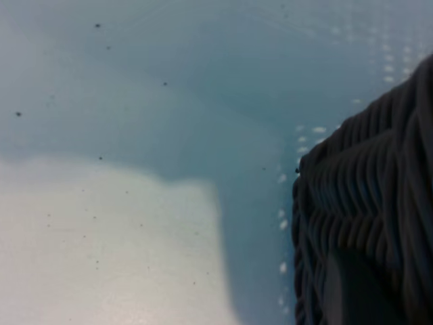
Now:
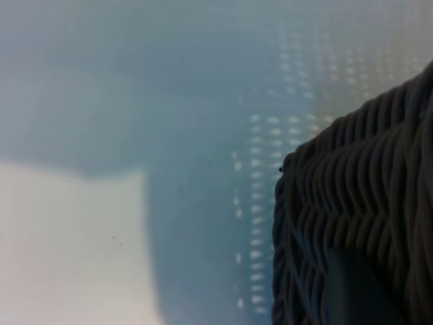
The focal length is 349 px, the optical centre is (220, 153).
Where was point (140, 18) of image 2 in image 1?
out of view
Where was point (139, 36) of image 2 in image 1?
out of view
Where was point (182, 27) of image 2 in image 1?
out of view
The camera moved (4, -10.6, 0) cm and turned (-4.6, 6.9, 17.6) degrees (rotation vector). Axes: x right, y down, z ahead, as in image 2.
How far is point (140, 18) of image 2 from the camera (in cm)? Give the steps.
In image 1: out of view, so can't triangulate
Depth ≈ 15.5 cm
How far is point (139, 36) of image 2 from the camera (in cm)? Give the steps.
In image 1: out of view, so can't triangulate
Depth ≈ 15.5 cm
